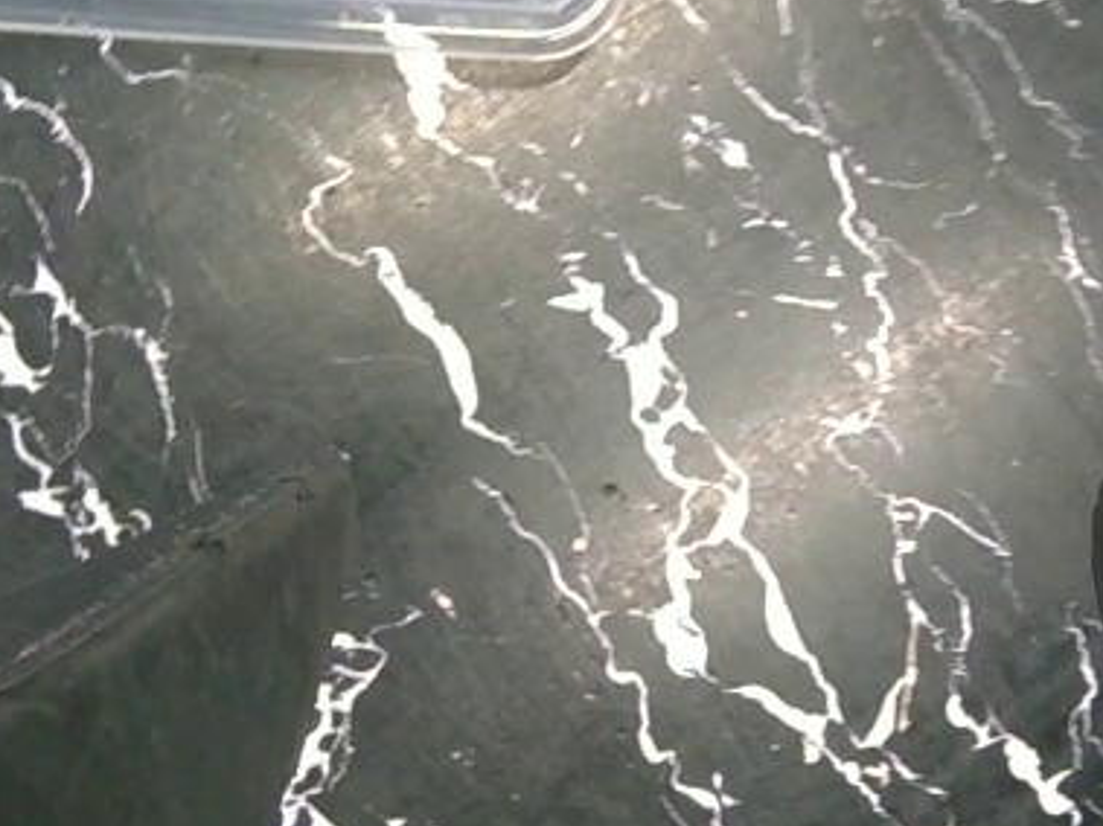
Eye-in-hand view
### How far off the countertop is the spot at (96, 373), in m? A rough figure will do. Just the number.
0.00

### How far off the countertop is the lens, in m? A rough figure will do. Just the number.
0.33

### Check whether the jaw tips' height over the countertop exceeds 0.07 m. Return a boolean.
True.

